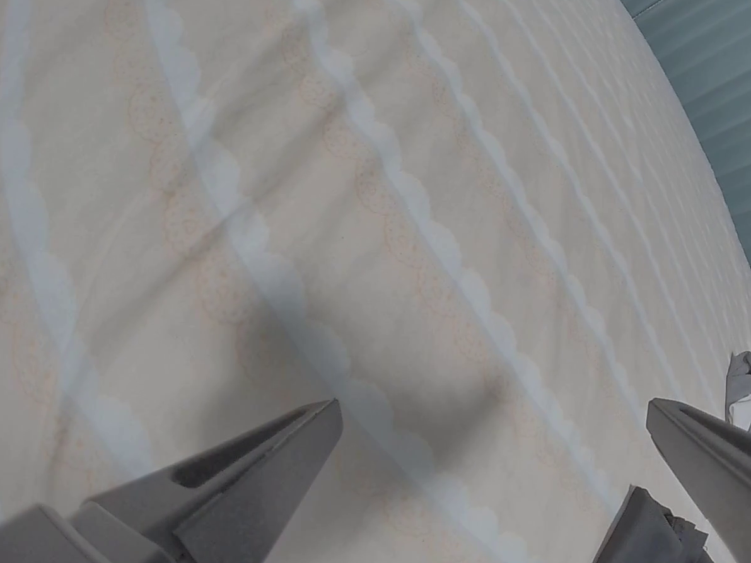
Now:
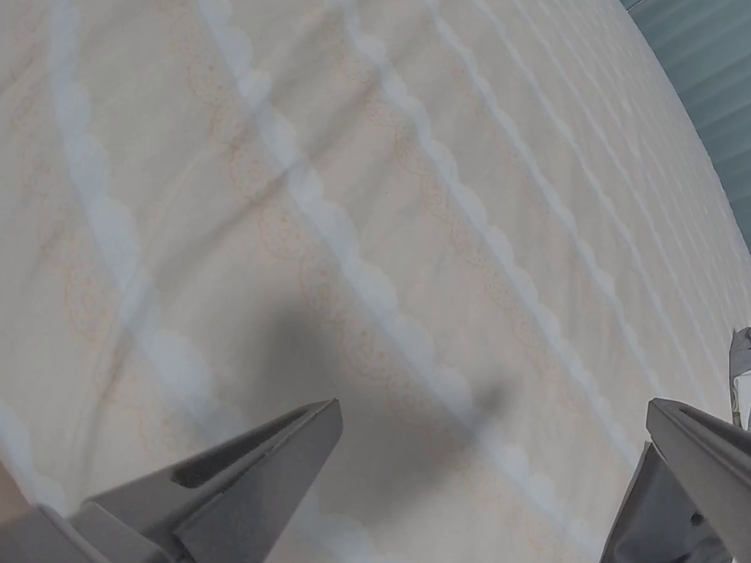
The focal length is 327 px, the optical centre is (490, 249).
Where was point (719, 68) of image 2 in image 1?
[725, 79]
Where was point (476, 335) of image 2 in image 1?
[442, 394]
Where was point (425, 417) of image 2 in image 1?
[380, 485]
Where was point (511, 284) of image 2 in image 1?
[486, 333]
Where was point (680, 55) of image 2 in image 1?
[685, 66]
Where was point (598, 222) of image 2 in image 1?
[590, 254]
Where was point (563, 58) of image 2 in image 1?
[561, 71]
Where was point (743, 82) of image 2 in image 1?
[749, 95]
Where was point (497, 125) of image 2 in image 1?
[480, 150]
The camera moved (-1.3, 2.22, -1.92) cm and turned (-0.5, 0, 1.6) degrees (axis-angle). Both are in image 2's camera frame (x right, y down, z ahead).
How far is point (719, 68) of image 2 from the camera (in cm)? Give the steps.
Match in image 1: (725, 79)
Lens distortion: too large to triangulate
Depth: about 105.2 cm
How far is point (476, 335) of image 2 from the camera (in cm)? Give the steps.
Match in image 1: (442, 394)
Lens distortion: too large to triangulate
Depth: about 16.0 cm
